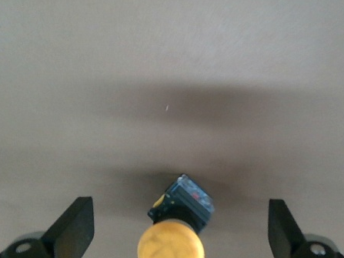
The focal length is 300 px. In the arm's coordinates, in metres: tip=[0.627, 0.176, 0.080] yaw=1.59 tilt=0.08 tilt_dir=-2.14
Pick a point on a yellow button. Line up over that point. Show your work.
Yellow button: pixel (172, 249)
Where the gripper would land: (196, 163)
Offset right in the image ≈ -0.007 m
Offset up in the image ≈ -0.025 m
Image right, in the arm's axes = (cos(yaw), sin(yaw)) = (cos(1.59), sin(1.59)) = (-0.019, 1.000)
Image up, in the arm's axes = (-sin(yaw), cos(yaw)) = (-1.000, -0.019)
Move = offset right · image right + offset up · image up = -0.007 · (-0.019, 1.000) + (-0.025) · (-1.000, -0.019) = (0.025, -0.007) m
Goal = tip + move = (0.627, 0.176) + (0.025, -0.007) = (0.652, 0.169) m
Length of the move = √(0.025² + (-0.007)²) = 0.026 m
Lined up already (within 0.02 m)? 0.026 ≥ 0.02, so no
